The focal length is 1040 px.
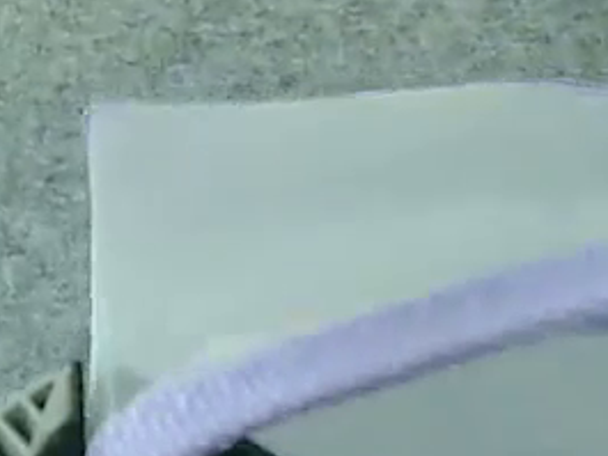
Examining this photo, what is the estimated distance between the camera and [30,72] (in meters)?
0.283

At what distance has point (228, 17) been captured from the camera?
304 millimetres

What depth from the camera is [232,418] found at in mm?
108

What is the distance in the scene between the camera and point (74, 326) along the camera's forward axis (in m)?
0.253

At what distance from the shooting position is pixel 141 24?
298 mm

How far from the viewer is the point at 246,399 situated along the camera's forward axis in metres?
0.108

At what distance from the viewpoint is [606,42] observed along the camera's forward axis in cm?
32.6
